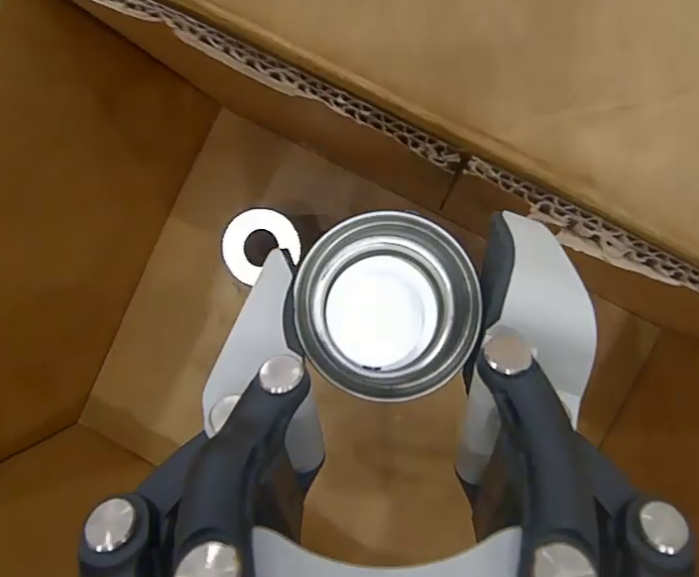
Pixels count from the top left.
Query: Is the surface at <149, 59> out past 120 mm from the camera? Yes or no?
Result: yes
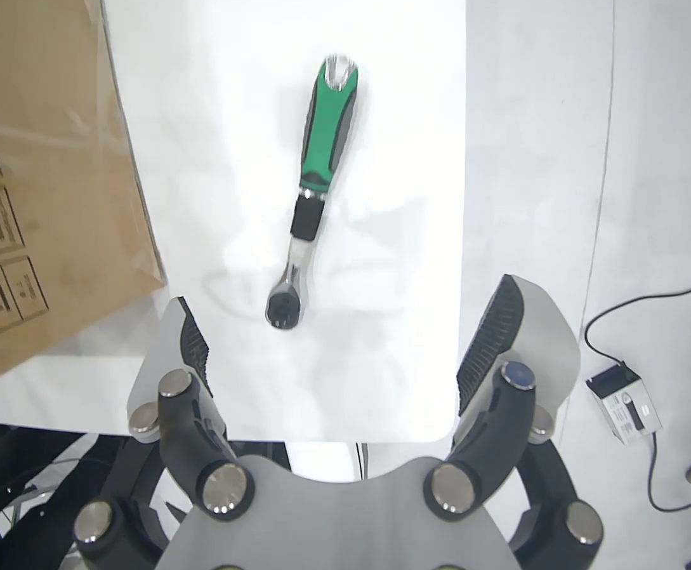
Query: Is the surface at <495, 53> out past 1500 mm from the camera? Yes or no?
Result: no
